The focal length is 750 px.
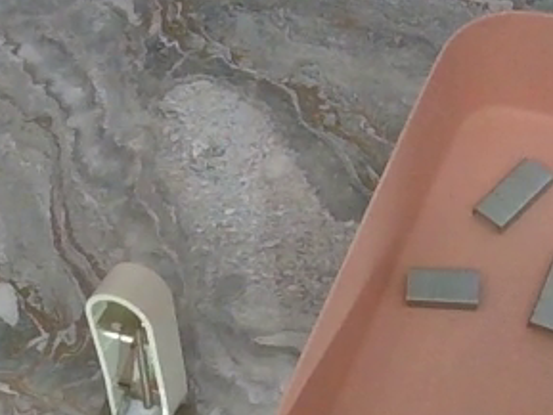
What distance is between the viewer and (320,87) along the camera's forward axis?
323 mm

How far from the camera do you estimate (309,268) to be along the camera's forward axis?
0.928ft

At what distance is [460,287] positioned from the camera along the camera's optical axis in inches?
10.38

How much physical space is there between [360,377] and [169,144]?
0.425 feet

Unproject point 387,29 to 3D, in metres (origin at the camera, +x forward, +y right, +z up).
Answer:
(0.333, 0.045, 0.074)

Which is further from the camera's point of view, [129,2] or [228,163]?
[129,2]

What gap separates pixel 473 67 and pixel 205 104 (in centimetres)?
10.9

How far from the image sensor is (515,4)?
1.075ft

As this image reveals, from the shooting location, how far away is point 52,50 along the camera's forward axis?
360 millimetres

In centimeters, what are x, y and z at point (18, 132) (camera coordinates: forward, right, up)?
(33.8, -12.0, 3.5)

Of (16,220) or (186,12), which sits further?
(186,12)

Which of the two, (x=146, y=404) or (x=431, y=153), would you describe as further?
(x=431, y=153)

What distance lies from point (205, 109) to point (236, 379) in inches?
4.79

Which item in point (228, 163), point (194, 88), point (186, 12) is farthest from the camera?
point (186, 12)

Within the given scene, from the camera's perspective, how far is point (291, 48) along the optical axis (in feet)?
1.102

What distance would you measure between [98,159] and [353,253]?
13.8 cm

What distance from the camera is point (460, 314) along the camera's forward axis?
0.865 feet

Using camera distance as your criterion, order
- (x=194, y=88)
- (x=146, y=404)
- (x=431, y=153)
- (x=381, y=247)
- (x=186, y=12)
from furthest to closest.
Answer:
(x=186, y=12) > (x=194, y=88) > (x=431, y=153) > (x=381, y=247) > (x=146, y=404)

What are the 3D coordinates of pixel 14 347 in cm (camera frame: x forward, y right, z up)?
(28.4, -10.5, -5.5)

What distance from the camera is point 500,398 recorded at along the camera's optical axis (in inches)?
9.76

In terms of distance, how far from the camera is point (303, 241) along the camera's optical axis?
289 mm

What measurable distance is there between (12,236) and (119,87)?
0.277 feet

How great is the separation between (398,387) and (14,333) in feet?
0.492
